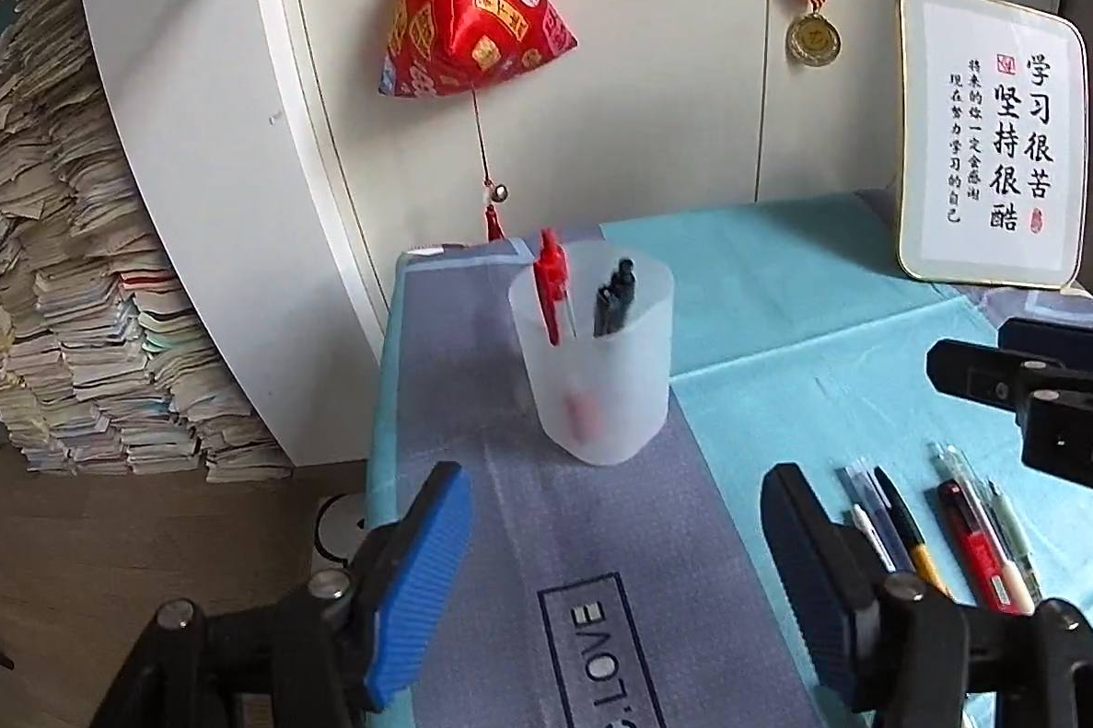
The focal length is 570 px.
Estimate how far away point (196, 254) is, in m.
0.543
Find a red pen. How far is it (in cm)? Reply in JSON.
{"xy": [551, 282], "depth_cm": 21.3}
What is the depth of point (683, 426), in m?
0.315
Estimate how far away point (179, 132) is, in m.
0.446
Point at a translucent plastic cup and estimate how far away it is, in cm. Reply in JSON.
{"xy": [595, 364], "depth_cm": 24.8}
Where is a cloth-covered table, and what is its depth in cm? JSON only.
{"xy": [807, 300], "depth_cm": 39.2}
